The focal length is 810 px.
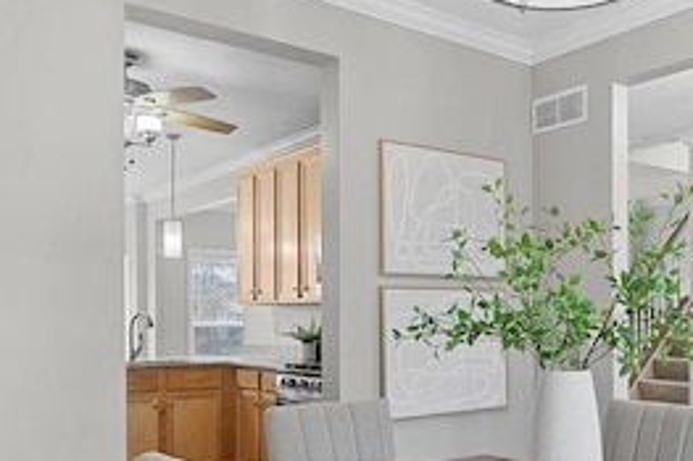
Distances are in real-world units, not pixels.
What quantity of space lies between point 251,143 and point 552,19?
3.31 meters

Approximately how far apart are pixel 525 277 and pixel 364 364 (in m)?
1.93

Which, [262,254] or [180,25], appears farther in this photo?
[262,254]

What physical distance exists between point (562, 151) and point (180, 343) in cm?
600

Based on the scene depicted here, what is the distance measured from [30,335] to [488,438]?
2.15m

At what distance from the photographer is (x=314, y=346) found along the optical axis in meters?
5.78

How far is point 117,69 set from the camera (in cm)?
315

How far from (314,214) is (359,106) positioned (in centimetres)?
190

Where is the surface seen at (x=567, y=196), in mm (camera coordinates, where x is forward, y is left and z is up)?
(3998, -1124, 171)

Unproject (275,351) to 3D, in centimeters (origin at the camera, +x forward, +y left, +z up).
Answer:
(756, 62, -113)

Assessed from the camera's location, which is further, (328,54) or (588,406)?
(328,54)

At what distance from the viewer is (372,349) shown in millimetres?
3640

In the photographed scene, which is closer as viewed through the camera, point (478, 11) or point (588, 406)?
point (588, 406)

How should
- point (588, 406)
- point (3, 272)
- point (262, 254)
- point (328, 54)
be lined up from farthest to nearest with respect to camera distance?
point (262, 254) > point (328, 54) > point (3, 272) > point (588, 406)

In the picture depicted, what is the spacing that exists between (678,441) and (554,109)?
224 cm

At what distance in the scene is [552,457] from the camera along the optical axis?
170cm

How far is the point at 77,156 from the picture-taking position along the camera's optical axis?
10.0ft

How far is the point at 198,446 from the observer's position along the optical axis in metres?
5.68

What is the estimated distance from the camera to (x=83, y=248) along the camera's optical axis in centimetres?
302

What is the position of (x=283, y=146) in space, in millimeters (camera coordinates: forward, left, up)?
(6534, 444, 626)

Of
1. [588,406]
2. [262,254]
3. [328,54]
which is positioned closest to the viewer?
[588,406]

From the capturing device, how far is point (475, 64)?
13.5 ft

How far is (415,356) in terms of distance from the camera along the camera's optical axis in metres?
3.71
